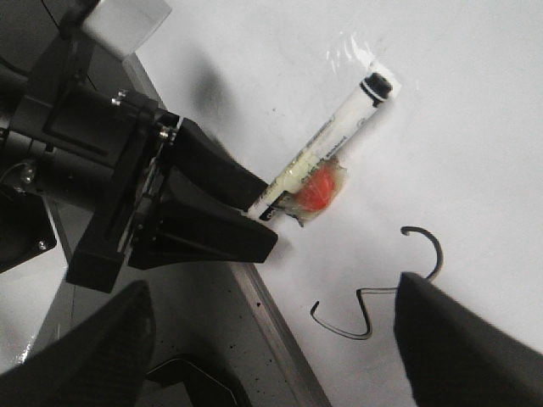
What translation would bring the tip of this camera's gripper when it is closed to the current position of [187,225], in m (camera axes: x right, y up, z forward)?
(-0.045, 0.016, 0.090)

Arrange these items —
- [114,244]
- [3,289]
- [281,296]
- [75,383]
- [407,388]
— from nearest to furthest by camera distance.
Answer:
[75,383] < [114,244] < [407,388] < [281,296] < [3,289]

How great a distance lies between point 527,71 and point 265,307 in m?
0.20

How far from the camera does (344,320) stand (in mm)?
241

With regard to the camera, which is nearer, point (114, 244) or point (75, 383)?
point (75, 383)

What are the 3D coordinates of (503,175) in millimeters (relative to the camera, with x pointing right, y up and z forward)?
(103, 8, 188)

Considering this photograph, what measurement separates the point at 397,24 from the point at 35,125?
186 millimetres

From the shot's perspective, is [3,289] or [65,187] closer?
[65,187]

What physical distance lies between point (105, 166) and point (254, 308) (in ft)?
0.46

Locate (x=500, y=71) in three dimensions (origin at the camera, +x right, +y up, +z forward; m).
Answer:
(0.102, 0.056, 0.189)

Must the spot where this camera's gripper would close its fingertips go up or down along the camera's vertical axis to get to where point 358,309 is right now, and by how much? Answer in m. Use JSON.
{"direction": "down", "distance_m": 0.033}

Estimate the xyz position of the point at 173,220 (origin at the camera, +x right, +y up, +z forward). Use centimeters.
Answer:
(-5.0, -1.2, 20.4)

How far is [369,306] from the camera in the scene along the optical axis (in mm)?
230

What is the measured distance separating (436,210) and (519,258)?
0.04 meters

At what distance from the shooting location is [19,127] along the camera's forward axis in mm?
188

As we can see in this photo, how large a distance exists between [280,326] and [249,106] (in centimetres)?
15.2

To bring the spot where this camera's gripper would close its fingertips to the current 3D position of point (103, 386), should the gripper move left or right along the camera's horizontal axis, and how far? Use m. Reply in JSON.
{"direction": "left", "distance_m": 0.034}

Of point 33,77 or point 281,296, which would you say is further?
point 281,296

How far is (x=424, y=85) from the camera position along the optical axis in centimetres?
21.2

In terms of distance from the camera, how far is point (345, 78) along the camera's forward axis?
0.799 ft

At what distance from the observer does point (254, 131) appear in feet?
0.96

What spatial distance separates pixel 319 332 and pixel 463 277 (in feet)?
0.31

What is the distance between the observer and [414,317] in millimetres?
101

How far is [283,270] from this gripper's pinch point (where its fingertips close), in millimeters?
157

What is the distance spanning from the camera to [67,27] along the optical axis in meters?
0.19

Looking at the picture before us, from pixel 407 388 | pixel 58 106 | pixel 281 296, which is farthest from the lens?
pixel 281 296

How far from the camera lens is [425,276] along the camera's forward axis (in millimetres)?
211
